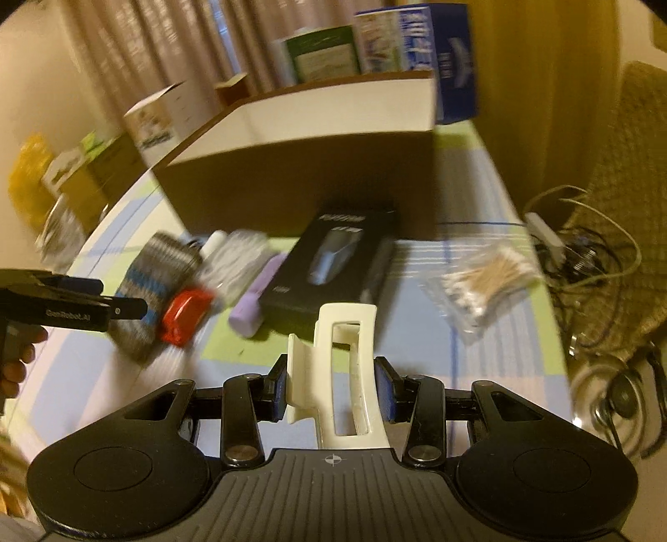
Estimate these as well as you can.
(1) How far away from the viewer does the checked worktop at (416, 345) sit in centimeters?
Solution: 23.4 cm.
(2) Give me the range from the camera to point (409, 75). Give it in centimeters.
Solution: 36.9 cm.
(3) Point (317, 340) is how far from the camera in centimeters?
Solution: 14.2 cm.
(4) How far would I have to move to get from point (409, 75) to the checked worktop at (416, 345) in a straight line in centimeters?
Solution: 38.3 cm.
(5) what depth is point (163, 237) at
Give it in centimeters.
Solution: 32.0 cm.
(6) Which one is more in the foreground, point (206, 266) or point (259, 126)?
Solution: Point (206, 266).
